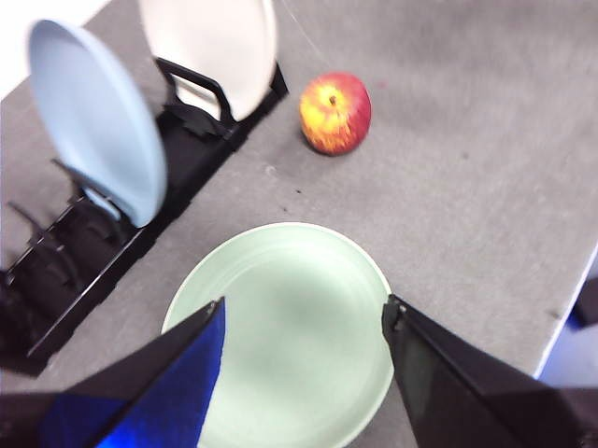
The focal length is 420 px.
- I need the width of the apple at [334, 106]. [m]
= 0.067
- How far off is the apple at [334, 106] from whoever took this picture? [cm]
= 39.2
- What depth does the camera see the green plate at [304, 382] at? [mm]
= 338
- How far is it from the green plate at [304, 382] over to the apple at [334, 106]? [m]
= 0.242
